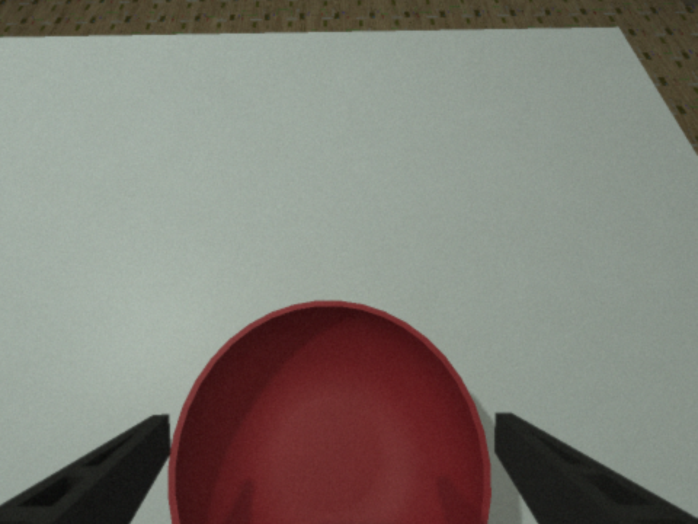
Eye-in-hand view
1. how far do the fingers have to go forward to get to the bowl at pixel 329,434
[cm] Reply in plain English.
For the fingertips to be even with the bowl, the arm must advance 9.8 cm.
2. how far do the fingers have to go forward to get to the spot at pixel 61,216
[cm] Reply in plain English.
For the fingertips to be even with the spot at pixel 61,216, the arm must advance 17.9 cm.
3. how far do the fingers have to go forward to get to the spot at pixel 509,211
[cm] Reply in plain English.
For the fingertips to be even with the spot at pixel 509,211, the arm must advance 18.0 cm.
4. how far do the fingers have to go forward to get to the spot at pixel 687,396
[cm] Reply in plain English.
For the fingertips to be even with the spot at pixel 687,396, the arm must advance 11.2 cm.
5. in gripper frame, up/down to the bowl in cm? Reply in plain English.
In the end effector frame, the vertical misalignment between the approach axis and the bowl is 5.7 cm down.
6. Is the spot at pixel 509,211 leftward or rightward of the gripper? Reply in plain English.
To bring the tool in line with the spot at pixel 509,211, nudge it right.
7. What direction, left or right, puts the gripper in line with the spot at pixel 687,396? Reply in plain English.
Relative to the gripper, the spot at pixel 687,396 is on the right.
